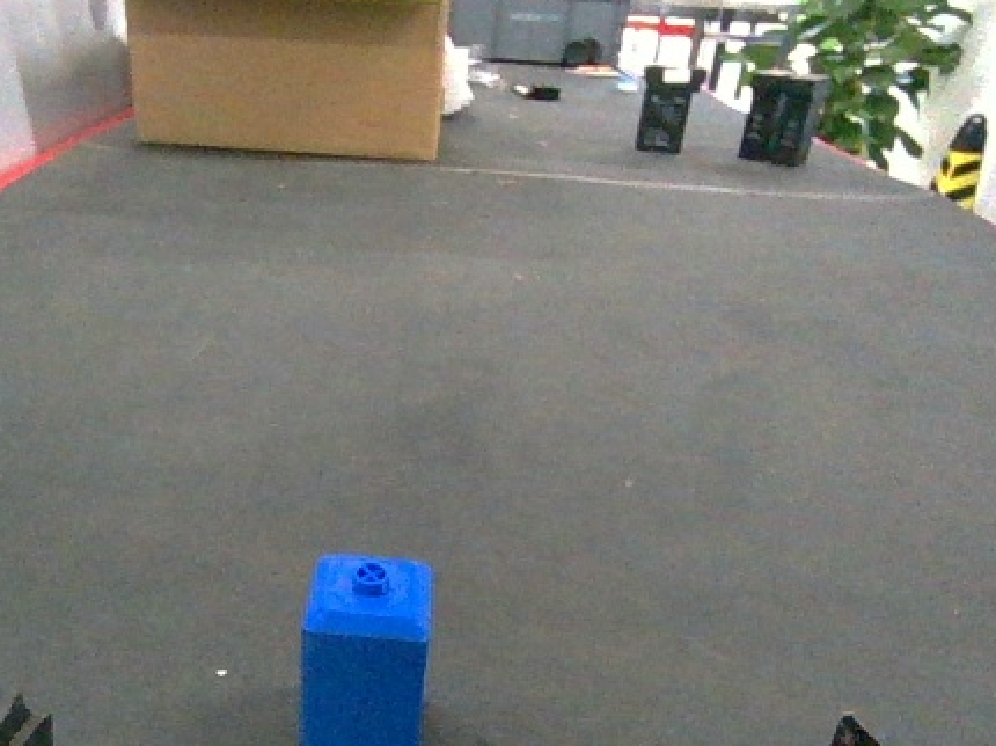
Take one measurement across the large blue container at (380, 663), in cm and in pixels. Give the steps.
Physical size ≈ 4.4 cm
Edges: (303, 657), (425, 668)
Size in pixels = √((425 − 303)² + (668 − 657)²) = 122 px
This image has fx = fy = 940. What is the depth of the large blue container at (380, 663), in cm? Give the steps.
Distance from the camera = focal length × physical size ÷ size in pixels = 940 × 4.4 ÷ 122 = 33.9 cm
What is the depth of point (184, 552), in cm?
48.0
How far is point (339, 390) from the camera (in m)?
0.664
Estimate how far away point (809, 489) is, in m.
0.566
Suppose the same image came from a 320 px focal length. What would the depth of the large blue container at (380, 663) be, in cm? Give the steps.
Distance from the camera = focal length × physical size ÷ size in pixels = 320 × 4.4 ÷ 122 = 11.5 cm
